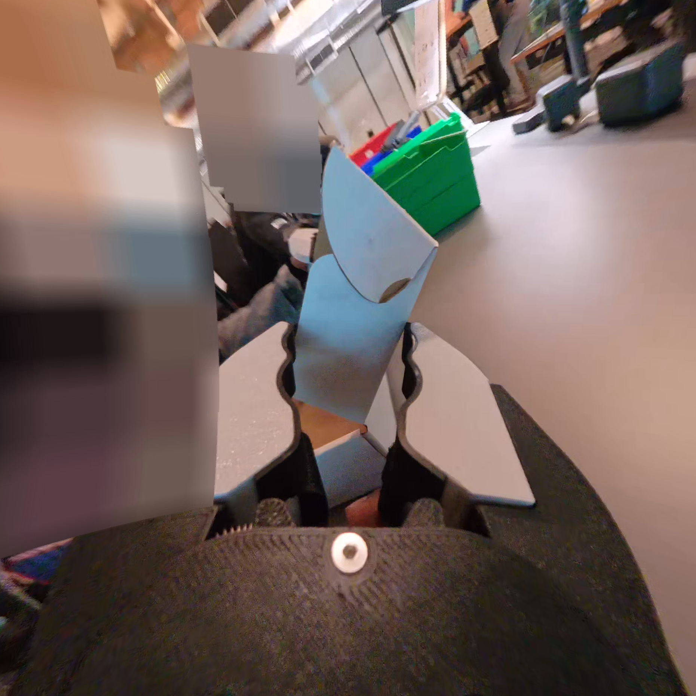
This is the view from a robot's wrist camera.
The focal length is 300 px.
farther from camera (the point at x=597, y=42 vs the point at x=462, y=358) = point at x=597, y=42
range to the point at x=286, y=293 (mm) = 433
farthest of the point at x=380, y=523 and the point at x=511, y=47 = point at x=511, y=47
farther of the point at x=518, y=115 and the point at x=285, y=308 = point at x=518, y=115
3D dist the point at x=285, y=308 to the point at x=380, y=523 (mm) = 317
